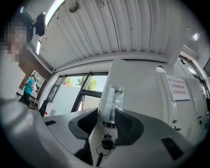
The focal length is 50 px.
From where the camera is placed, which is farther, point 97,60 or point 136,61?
point 97,60

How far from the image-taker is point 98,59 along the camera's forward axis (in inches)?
48.98

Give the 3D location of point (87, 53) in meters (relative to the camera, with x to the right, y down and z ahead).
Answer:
(-0.562, -0.946, 1.334)

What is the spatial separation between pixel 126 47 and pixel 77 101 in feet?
5.839

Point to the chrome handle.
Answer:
(112, 103)

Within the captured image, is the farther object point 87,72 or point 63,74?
point 63,74

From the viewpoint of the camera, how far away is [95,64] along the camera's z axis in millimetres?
1277

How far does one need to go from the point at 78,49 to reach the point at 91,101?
1580 mm

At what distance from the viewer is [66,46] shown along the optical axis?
3.813 ft

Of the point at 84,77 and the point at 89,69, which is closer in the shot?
the point at 89,69

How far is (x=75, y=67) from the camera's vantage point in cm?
157.7

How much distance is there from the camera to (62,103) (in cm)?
134.8

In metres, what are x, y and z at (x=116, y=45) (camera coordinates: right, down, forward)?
(0.267, -0.917, 0.989)

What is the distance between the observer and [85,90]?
1.199 m

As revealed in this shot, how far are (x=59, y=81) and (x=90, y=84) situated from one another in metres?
2.408

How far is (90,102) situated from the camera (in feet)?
3.751

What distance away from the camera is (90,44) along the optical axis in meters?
1.071

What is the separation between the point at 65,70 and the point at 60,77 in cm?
127.2
